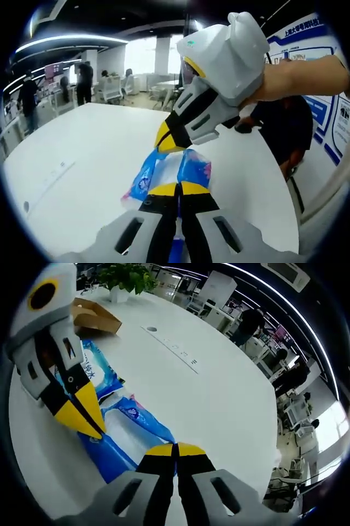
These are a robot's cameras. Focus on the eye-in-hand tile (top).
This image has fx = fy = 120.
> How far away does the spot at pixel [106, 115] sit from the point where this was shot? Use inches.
19.3 inches.
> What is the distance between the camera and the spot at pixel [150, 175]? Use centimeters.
13.7 centimeters.
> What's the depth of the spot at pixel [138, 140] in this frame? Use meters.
0.334 meters.
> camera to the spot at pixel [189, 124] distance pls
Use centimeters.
14.2 centimeters.
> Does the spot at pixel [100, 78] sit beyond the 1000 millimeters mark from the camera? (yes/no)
Yes.
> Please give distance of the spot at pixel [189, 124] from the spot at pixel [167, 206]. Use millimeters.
98 millimeters.
